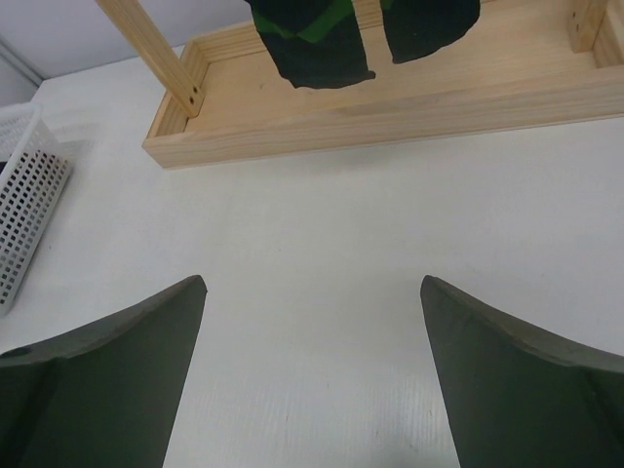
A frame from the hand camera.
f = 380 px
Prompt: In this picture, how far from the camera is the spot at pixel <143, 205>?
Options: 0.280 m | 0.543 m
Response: 0.543 m

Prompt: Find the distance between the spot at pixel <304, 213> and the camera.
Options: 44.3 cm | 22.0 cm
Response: 44.3 cm

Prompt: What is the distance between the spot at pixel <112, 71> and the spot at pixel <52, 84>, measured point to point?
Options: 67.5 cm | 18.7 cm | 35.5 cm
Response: 18.7 cm

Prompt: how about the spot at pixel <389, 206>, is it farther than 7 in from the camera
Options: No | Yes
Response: Yes

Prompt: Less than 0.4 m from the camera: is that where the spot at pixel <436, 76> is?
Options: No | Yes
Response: No

